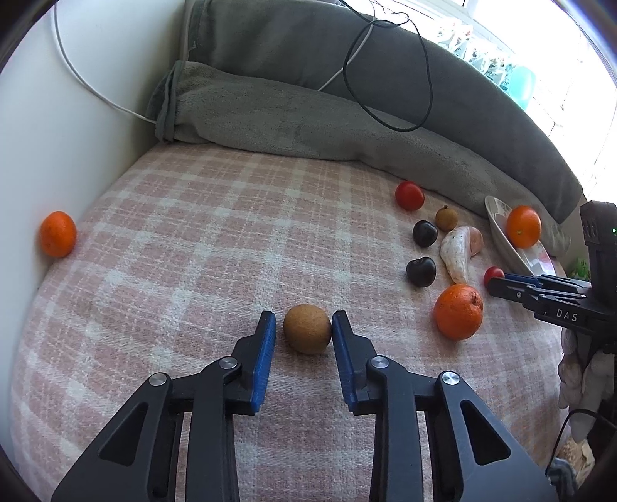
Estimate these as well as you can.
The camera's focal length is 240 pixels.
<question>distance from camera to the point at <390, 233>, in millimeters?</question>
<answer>201 mm</answer>
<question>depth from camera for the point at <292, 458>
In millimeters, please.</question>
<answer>81 mm</answer>
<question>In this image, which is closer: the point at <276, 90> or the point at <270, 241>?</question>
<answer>the point at <270, 241></answer>
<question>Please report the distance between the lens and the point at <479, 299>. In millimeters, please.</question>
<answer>134 mm</answer>
